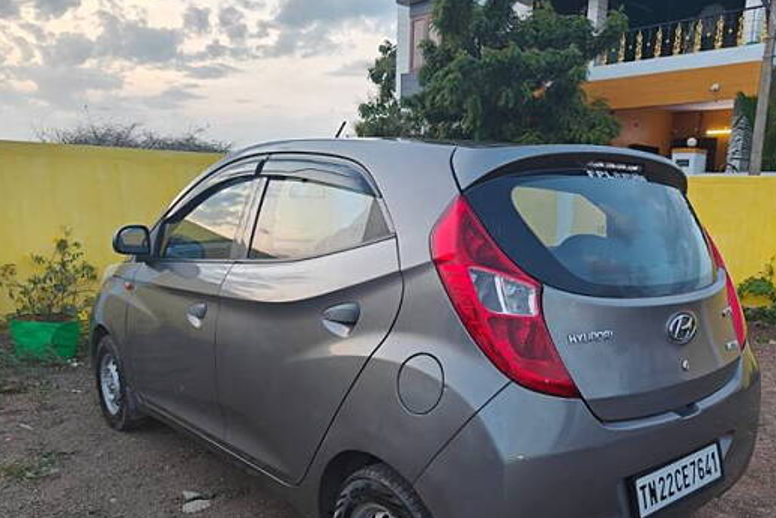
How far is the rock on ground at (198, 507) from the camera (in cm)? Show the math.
Edges: (181, 510), (211, 501)
Real size ≈ 14.0 cm
Apparent size = √((211 − 181)² + (510 − 501)²) = 31 px
Focal length ≈ 670 px
Distance = focal length × real size / apparent size = 670 × 14.0 / 31 = 302.6 cm
